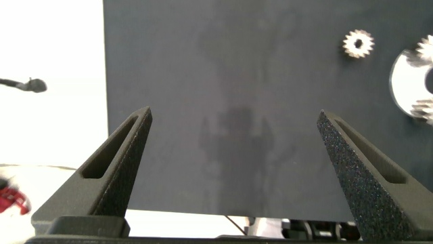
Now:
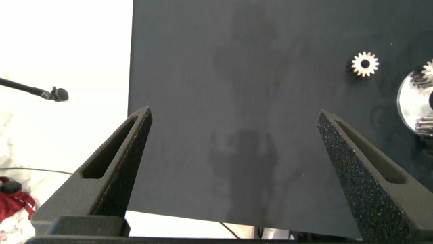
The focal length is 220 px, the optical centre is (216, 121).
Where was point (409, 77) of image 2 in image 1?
[403, 56]
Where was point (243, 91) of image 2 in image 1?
[229, 77]
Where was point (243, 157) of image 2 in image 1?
[232, 147]
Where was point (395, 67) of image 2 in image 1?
[389, 45]
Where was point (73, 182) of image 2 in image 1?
on the gripper
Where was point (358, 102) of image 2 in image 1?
[351, 84]
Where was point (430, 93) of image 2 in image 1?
[425, 73]
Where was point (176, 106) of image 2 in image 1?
[158, 96]
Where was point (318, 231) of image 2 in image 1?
[311, 217]
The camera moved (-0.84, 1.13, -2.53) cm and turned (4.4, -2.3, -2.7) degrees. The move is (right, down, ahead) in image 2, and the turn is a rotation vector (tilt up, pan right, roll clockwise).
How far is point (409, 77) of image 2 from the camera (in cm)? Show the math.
In image 1: (403, 56)
Lens distortion: small
Corrected for the turn = (403, 56) rotated by (-4.4, 2.3, 2.7) degrees = (418, 81)
Parallax in x = 418 − 409 = 9 px, too small to triangulate
Depth ≈ 37.6 cm
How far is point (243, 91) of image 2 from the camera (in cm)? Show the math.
In image 1: (229, 77)
Lens distortion: small
Corrected for the turn = (229, 77) rotated by (-4.4, 2.3, 2.7) degrees = (239, 95)
Parallax in x = 239 − 243 = -4 px, too small to triangulate
Depth ≈ 42.4 cm
